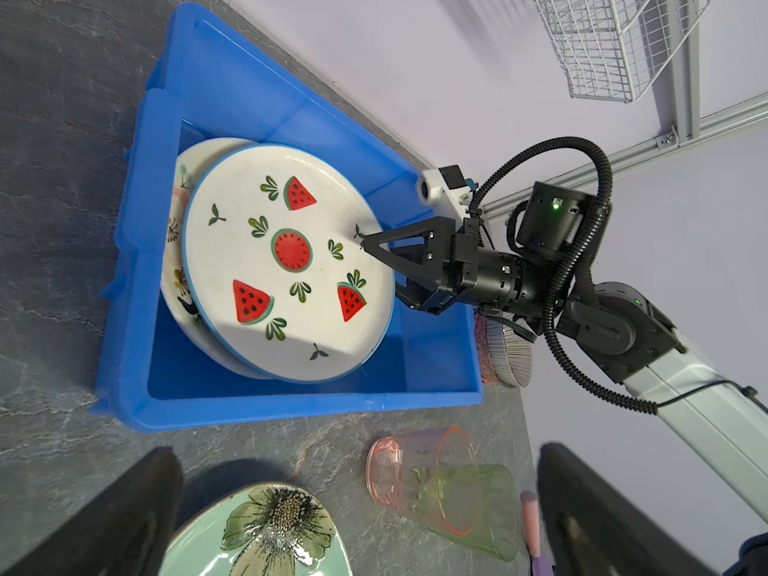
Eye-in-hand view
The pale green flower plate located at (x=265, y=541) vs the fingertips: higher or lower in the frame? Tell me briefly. The pale green flower plate located at (x=265, y=541) is lower in the frame.
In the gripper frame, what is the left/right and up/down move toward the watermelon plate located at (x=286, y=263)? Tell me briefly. It's 2.1 in left and 2.2 in down.
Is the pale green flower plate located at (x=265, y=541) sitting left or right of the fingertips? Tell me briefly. Left, as far as I can tell.
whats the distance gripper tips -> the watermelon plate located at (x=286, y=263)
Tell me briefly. Around 9.3 in to the watermelon plate located at (x=286, y=263).
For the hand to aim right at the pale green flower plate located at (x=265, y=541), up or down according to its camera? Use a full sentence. Go down to aim at the pale green flower plate located at (x=265, y=541).
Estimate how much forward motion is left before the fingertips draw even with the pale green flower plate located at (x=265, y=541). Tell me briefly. 3.8 in forward.
